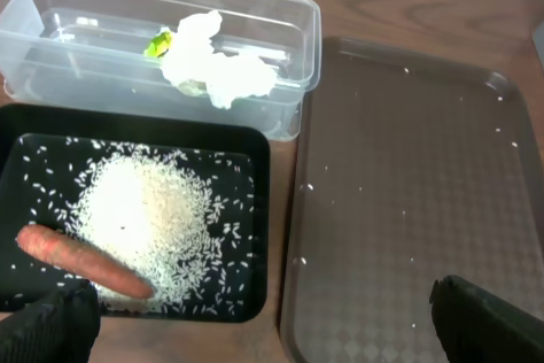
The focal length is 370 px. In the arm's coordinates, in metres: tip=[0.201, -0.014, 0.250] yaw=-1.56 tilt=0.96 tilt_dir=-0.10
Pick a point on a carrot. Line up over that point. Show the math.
Carrot: pixel (83, 261)
Going straight down, the gripper lands at: (212, 345)
Offset right in the picture: about -0.114 m
Offset up in the picture: about 0.061 m
Picture right, in the arm's axes = (cos(yaw), sin(yaw)) = (cos(-1.56), sin(-1.56)) = (0.011, -1.000)
Picture up, in the arm's axes = (-sin(yaw), cos(yaw)) = (1.000, 0.011)
Move = offset right * picture right + offset up * picture up = -0.114 * (0.011, -1.000) + 0.061 * (1.000, 0.011) = (0.060, 0.115) m
Goal = tip + move = (0.201, -0.014) + (0.060, 0.115) = (0.261, 0.101) m
Length of the move = sqrt(0.060^2 + 0.115^2) = 0.130 m
Lined up before moving (within 0.02 m)? 0.130 >= 0.02, so no
